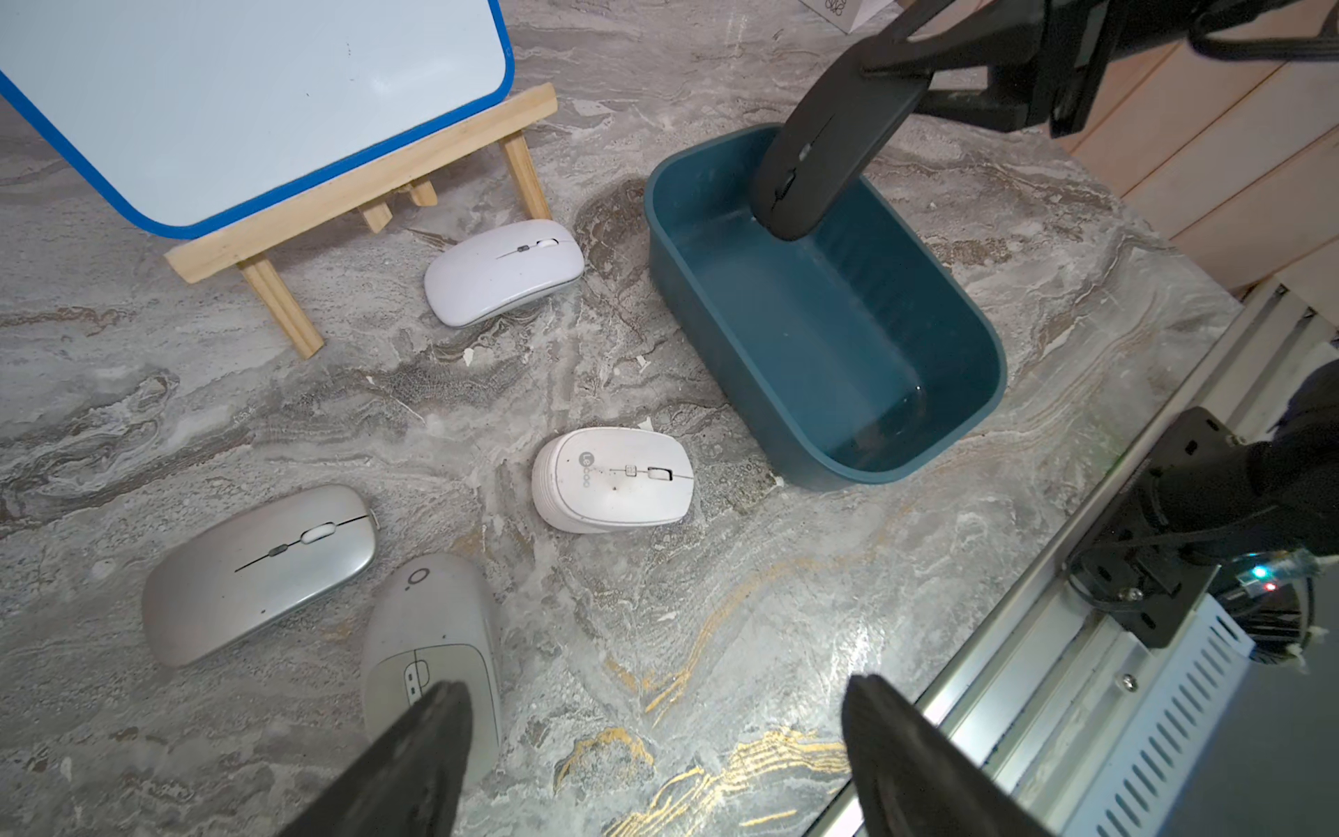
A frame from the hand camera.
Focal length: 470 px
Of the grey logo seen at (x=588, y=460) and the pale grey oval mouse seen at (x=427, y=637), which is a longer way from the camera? I think the grey logo.
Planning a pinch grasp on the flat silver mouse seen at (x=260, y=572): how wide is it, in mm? I'd estimate 57 millimeters.
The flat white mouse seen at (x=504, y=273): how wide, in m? About 0.056 meters, judging by the image.
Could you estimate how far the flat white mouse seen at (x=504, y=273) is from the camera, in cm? It's 31.2 centimeters away.
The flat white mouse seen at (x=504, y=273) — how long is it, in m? It measures roughly 0.107 meters.
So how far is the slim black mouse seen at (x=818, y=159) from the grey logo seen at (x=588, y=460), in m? Just about 0.204 meters.
